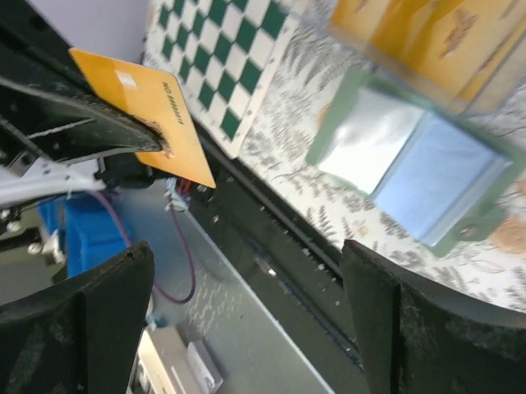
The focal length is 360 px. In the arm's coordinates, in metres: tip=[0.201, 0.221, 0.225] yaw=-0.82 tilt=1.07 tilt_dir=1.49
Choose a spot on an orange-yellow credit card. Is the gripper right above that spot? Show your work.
Orange-yellow credit card: at (137, 88)
Where the gripper would land: (458, 193)
Gap right in the picture ≈ -0.043 m
Gap up in the picture ≈ 0.066 m
Picture right, in the arm's axes = (cos(yaw), sin(yaw)) = (cos(-0.82), sin(-0.82)) = (0.682, -0.731)
Picture up, in the arm's axes = (-sin(yaw), cos(yaw)) = (0.731, 0.682)
Move = gap right × picture right + gap up × picture up = -0.043 × (0.682, -0.731) + 0.066 × (0.731, 0.682) = (0.019, 0.076) m
Goal = tip + move = (0.201, 0.221) + (0.019, 0.076) = (0.220, 0.297) m
Distance to move = √(0.019² + 0.076²) = 0.078 m
Lined up (within 0.02 m)? 0.078 ≥ 0.02, so no
